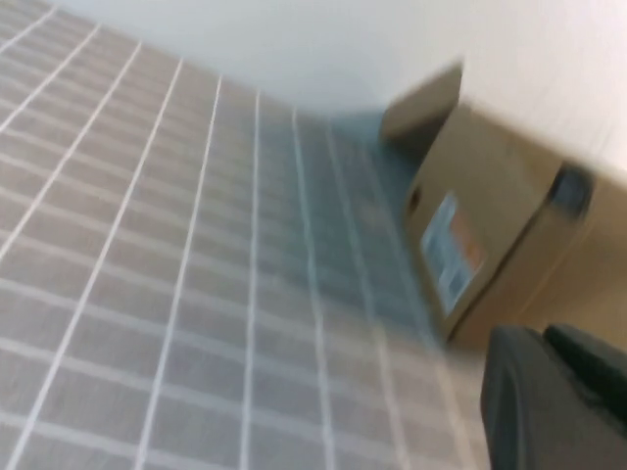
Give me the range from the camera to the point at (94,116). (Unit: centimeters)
~49.2 centimetres.
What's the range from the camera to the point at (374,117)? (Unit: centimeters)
~75.3 centimetres.
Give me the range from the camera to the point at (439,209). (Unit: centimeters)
~51.9 centimetres.
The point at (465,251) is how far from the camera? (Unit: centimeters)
~45.6 centimetres.
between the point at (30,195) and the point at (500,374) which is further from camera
The point at (30,195).
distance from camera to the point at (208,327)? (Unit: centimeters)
~34.6 centimetres.
